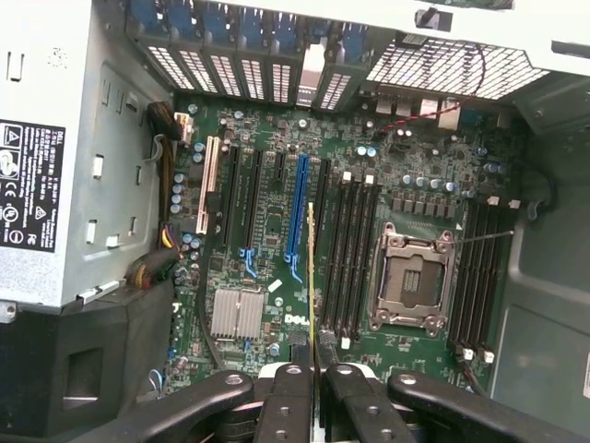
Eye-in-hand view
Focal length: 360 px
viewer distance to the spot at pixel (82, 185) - 20 cm.
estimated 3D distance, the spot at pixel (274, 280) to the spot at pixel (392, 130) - 18 cm.
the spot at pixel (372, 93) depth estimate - 31 cm.
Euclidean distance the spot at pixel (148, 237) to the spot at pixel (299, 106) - 17 cm.
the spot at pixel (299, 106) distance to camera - 33 cm.
